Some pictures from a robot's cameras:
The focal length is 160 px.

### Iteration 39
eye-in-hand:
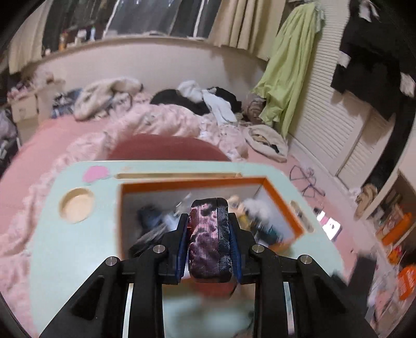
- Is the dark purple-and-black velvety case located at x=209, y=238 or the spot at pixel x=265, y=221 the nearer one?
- The dark purple-and-black velvety case located at x=209, y=238.
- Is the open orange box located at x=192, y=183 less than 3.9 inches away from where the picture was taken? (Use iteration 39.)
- No.
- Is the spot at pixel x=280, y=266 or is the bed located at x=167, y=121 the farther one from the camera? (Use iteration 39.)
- The bed located at x=167, y=121.

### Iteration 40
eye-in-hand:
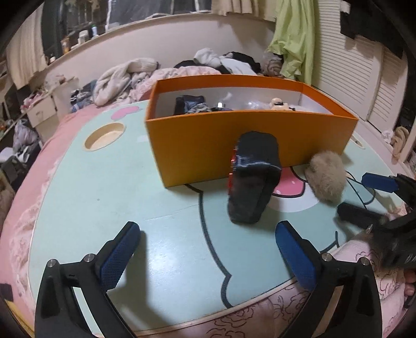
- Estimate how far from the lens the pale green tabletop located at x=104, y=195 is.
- 5.3 inches.
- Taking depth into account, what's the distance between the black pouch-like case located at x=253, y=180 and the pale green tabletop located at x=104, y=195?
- 5.4 inches.
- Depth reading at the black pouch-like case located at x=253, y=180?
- 3.2 inches.
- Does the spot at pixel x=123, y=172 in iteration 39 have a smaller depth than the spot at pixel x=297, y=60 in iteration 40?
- Yes.
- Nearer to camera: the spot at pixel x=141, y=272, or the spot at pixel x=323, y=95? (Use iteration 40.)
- The spot at pixel x=141, y=272.
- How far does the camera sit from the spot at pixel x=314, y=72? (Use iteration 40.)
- 28.2 inches.
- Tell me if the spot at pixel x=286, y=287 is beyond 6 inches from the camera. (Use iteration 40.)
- No.
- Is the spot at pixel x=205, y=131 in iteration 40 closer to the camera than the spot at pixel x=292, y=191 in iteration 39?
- Yes.
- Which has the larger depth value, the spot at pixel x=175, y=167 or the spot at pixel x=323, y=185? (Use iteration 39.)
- The spot at pixel x=323, y=185.
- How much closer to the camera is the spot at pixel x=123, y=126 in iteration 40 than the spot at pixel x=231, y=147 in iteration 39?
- 16.7 inches.
